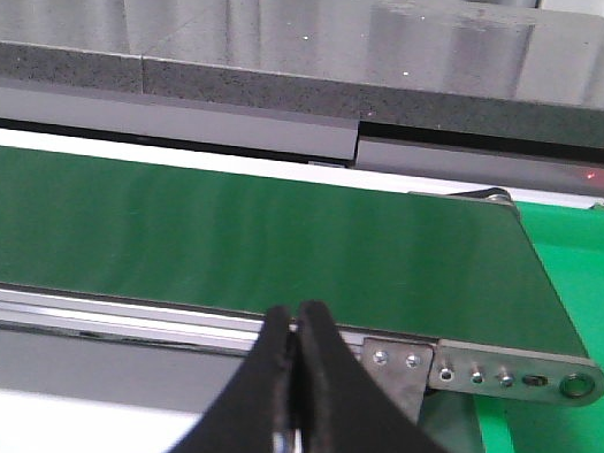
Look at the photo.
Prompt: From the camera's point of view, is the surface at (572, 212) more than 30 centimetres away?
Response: Yes

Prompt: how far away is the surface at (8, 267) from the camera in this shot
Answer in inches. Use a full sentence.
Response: The distance from the camera to the surface at (8, 267) is 11.6 inches.

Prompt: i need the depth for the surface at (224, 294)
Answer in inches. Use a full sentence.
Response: The surface at (224, 294) lies at roughly 11.5 inches from the camera.

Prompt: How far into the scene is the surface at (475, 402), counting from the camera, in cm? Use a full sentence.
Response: In this image, the depth of the surface at (475, 402) is roughly 30.1 centimetres.

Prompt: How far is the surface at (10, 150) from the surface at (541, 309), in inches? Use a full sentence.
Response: The distance of the surface at (10, 150) from the surface at (541, 309) is about 14.4 inches.

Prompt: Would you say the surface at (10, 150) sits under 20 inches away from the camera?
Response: Yes

